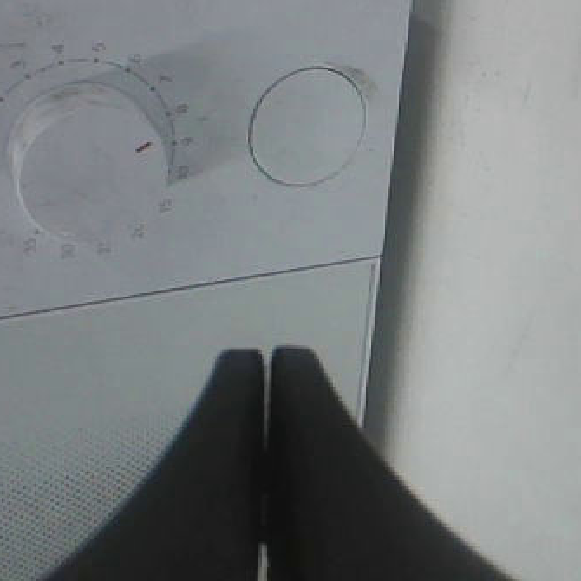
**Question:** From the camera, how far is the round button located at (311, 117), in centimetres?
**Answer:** 24.2

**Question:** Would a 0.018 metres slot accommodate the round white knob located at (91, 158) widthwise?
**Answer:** no

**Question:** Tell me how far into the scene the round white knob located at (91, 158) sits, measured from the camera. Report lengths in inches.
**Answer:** 8.1

